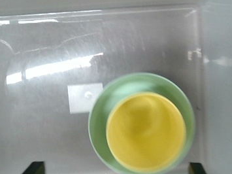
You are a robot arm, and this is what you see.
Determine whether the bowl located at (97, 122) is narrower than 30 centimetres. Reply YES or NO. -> YES.
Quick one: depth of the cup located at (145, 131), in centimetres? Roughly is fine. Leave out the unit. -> 31
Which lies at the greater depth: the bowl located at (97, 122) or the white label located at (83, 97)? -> white label
